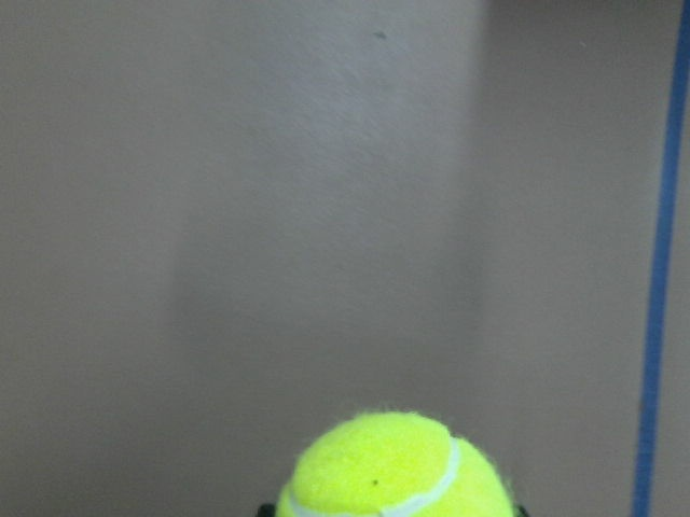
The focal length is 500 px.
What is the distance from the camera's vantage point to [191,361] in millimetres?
228

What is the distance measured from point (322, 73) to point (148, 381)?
0.565 feet

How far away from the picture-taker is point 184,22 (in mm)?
251

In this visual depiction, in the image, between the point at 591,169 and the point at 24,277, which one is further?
the point at 591,169

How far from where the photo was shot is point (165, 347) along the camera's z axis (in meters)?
0.23

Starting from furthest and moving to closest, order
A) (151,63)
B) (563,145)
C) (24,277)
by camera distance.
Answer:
(563,145) > (151,63) > (24,277)

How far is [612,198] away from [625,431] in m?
0.12

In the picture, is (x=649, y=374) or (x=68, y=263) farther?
(x=649, y=374)

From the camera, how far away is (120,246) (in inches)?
9.09

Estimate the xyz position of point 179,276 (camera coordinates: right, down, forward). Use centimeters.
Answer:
(-7.8, 0.9, 23.2)

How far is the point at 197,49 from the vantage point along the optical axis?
0.25m

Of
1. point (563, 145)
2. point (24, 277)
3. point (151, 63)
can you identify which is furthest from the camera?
point (563, 145)

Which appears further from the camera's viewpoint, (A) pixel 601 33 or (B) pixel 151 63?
(A) pixel 601 33

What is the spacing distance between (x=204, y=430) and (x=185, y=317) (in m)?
0.05

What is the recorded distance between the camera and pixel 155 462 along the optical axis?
21.9cm

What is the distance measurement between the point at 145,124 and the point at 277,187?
0.231 feet

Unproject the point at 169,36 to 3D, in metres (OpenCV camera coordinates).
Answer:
(-0.088, -0.110, 0.249)

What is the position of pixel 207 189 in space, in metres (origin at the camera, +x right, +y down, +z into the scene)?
(-0.067, -0.033, 0.240)

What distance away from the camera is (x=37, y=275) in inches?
8.83

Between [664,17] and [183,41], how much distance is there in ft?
0.90

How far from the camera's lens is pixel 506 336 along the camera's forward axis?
24.9 centimetres

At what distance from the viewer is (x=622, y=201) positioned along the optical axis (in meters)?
0.27

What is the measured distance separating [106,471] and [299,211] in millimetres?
144
